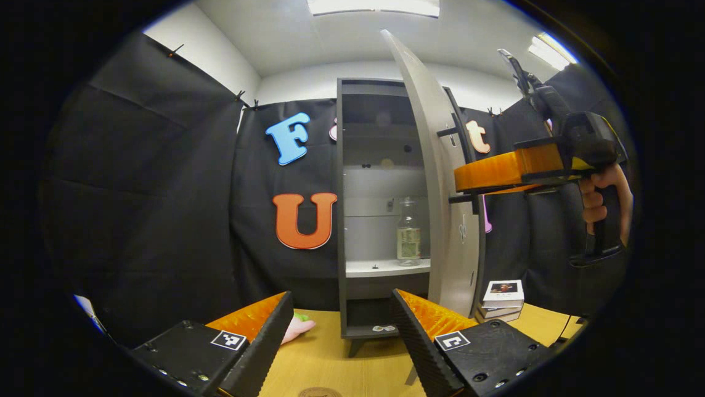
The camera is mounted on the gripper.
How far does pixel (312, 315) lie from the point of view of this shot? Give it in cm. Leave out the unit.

71.9

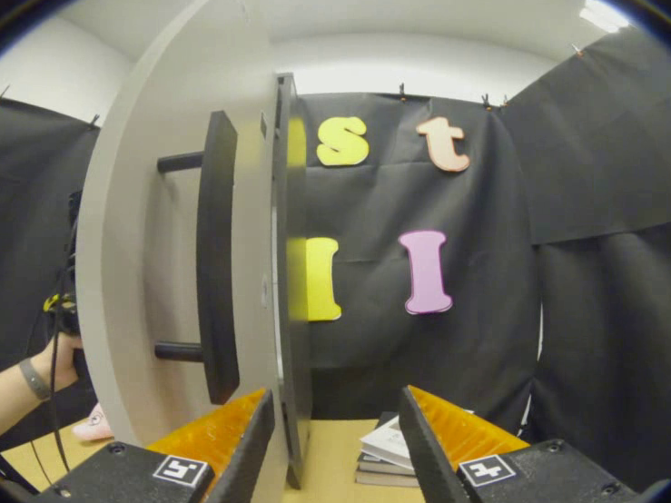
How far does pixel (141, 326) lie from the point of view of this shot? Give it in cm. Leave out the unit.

9.8

